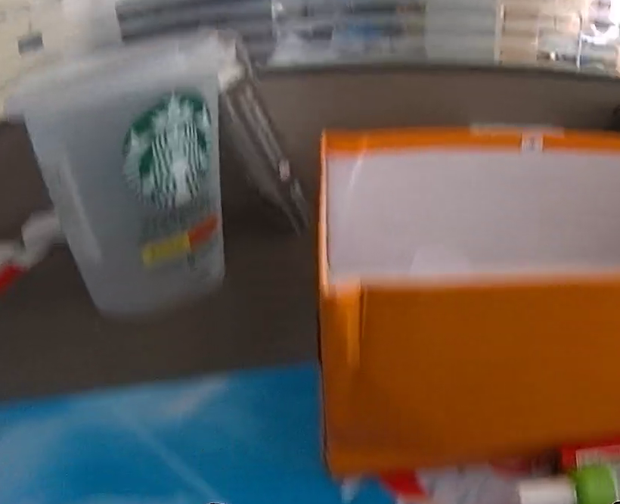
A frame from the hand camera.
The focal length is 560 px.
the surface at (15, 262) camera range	0.511m
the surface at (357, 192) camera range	0.382m
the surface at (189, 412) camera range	0.299m
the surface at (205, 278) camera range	0.411m
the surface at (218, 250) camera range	0.421m
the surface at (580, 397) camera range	0.214m
